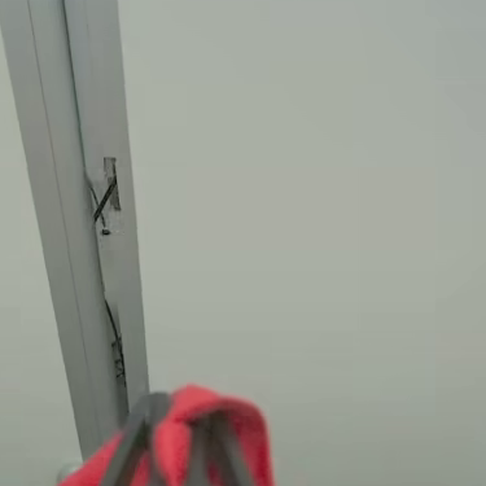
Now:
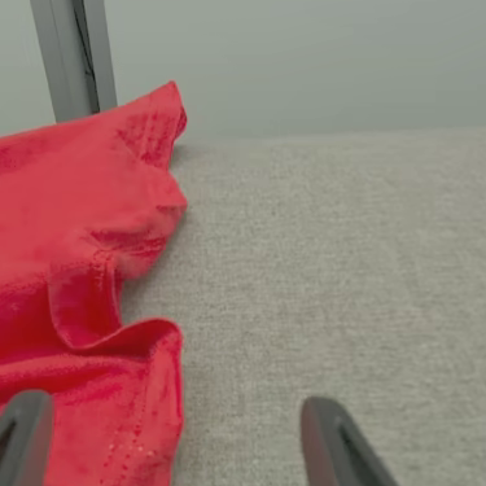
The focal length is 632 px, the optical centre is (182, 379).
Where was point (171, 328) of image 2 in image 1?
out of view
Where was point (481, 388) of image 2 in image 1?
out of view
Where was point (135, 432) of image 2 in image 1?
out of view
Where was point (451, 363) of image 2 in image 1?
out of view
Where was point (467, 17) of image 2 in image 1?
out of view
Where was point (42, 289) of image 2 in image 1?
out of view
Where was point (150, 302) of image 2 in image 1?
out of view
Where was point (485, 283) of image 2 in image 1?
out of view
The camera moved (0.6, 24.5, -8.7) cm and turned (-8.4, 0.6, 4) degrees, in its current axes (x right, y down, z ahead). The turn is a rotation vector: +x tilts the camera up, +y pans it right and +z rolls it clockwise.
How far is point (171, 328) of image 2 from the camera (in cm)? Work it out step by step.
In image 1: out of view, so can't triangulate
Depth by eye ≈ 18.0 cm
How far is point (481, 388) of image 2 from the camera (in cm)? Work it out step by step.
In image 1: out of view, so can't triangulate
Depth by eye ≈ 18.7 cm
